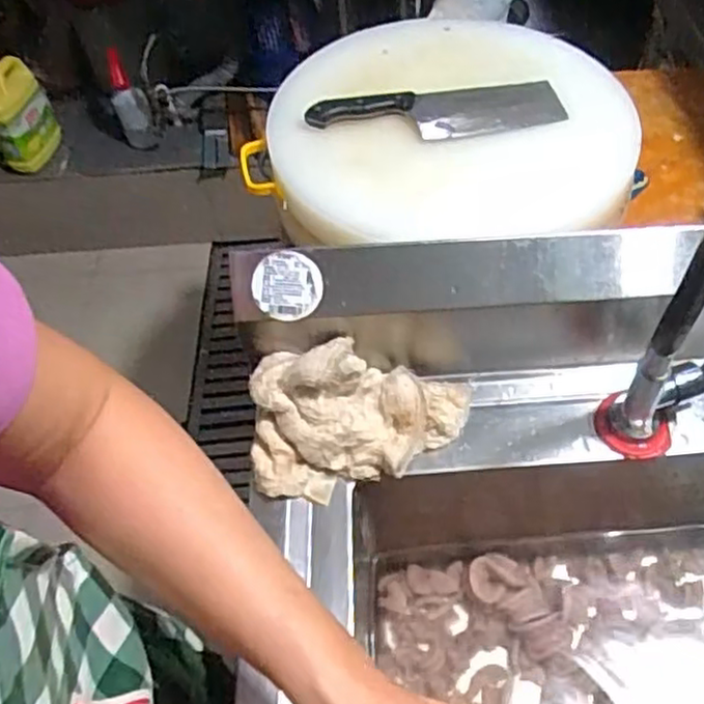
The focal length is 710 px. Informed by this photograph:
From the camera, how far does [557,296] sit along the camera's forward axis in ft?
1.617

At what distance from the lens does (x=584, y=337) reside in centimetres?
53.4

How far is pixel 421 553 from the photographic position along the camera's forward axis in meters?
0.647

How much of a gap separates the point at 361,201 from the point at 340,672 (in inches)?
19.97

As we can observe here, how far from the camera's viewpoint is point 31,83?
137.5cm

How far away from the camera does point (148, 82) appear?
4.570 ft

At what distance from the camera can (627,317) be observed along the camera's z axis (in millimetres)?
513

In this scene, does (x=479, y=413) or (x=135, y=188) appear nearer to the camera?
(x=479, y=413)

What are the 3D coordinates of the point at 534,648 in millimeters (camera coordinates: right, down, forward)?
(156, 249, 609)

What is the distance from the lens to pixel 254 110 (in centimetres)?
146.1

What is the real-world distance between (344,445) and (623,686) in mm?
320

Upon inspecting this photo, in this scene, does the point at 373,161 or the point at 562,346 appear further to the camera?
the point at 373,161

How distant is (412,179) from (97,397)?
0.446 meters

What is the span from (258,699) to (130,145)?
4.221ft

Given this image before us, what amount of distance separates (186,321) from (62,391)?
1.310 meters

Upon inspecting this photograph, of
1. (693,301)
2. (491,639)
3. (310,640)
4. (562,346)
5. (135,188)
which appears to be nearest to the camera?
(310,640)

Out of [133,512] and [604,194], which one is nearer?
[133,512]

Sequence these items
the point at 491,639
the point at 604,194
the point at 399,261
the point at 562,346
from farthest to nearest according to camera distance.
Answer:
the point at 604,194, the point at 491,639, the point at 562,346, the point at 399,261

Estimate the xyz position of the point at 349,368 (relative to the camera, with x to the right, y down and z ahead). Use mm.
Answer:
(0, 11, 515)

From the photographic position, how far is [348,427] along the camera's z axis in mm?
527

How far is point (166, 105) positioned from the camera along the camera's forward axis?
4.702 ft

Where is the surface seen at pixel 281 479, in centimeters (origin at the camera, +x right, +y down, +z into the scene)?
(-4.7, 8.8, 52.1)

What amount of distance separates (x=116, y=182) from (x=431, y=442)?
119.3cm
